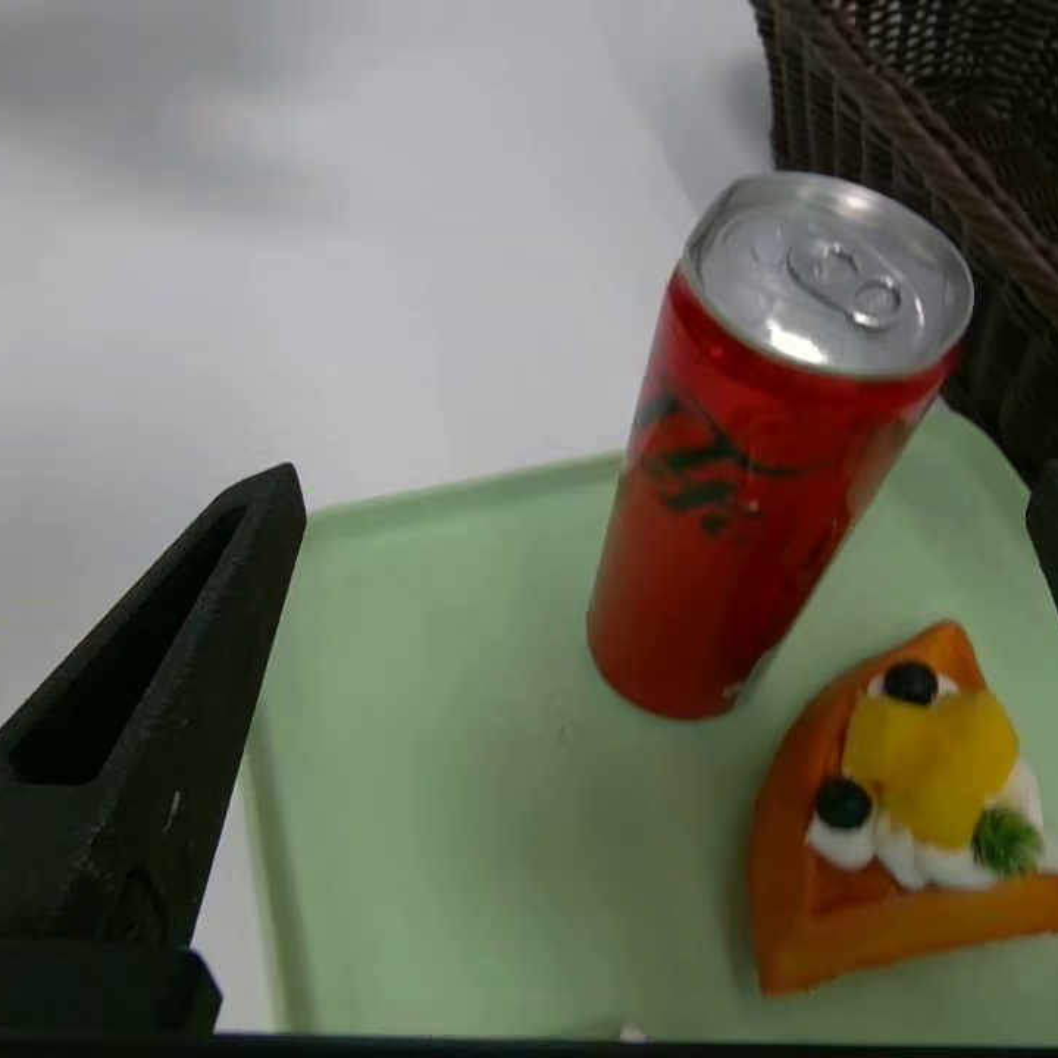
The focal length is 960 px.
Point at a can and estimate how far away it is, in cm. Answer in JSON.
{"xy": [817, 291], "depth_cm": 17.2}
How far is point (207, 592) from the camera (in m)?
0.093
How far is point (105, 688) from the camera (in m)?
0.085
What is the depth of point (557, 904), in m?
0.249
